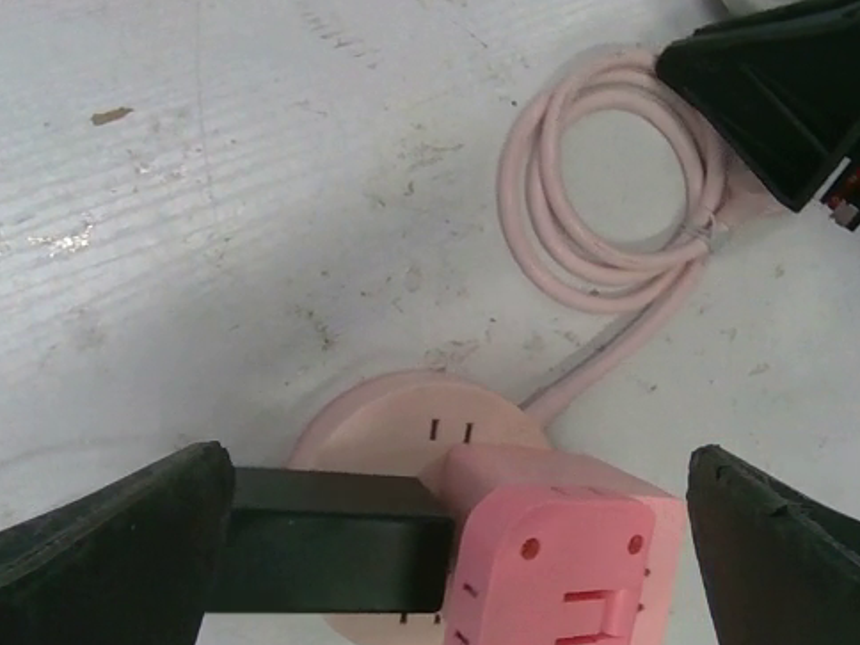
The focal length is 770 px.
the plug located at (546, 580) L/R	right
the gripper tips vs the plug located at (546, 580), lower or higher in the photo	higher
